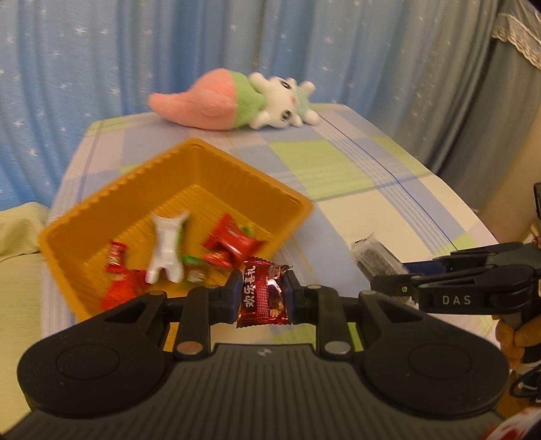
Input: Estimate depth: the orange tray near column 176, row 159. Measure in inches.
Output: 13.5 inches
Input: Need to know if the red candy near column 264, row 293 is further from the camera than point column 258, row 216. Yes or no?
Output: no
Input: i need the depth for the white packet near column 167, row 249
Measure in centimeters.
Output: 27.1 centimeters
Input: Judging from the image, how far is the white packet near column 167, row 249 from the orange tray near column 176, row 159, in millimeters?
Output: 140 millimeters
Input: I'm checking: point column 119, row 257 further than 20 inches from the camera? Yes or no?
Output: no
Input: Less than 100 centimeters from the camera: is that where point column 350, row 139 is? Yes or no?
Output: yes
